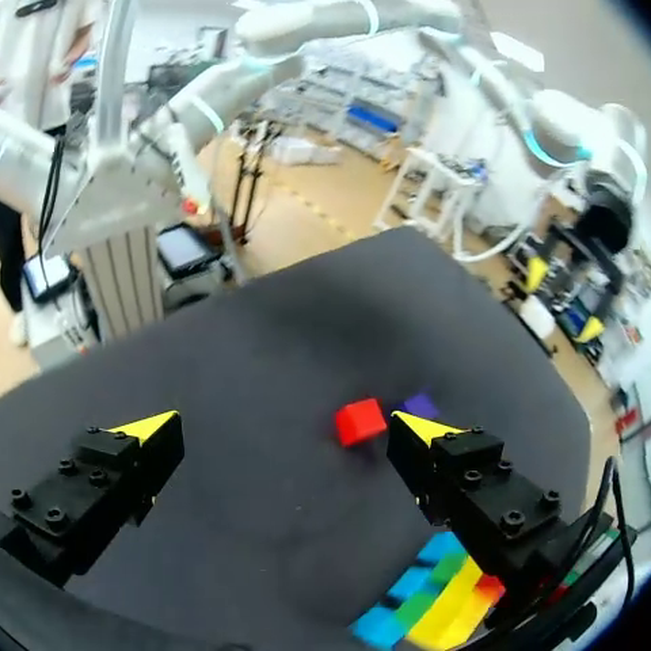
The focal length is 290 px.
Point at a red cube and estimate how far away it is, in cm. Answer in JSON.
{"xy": [361, 421], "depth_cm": 21.9}
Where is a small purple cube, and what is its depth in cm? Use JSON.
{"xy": [418, 406], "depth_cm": 24.3}
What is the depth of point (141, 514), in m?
0.060
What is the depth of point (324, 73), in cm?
361.8
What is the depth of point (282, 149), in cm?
251.9
